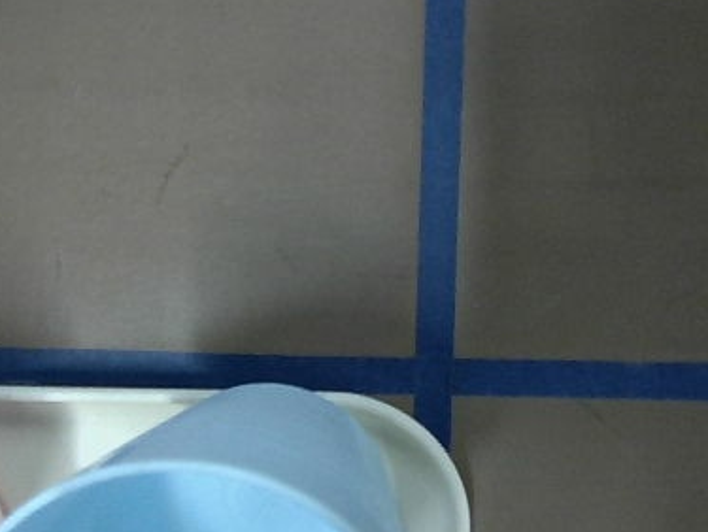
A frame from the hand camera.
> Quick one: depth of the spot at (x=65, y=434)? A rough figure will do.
About 23 cm.
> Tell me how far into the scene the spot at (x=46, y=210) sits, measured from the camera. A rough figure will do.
About 23 cm.
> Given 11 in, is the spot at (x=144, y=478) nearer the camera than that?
Yes.
